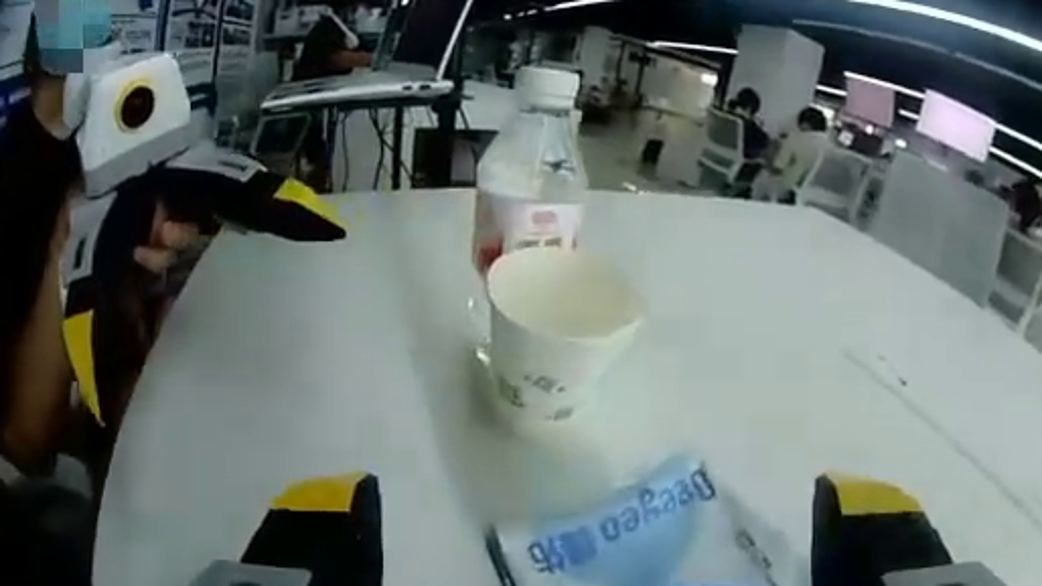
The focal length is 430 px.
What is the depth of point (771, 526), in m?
0.168
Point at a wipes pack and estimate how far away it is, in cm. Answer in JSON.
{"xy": [667, 532], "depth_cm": 16.5}
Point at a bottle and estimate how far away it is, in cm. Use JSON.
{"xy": [534, 183], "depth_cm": 21.1}
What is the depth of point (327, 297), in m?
0.303
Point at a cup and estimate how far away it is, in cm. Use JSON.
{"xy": [564, 313], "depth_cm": 18.7}
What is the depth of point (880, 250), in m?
0.784
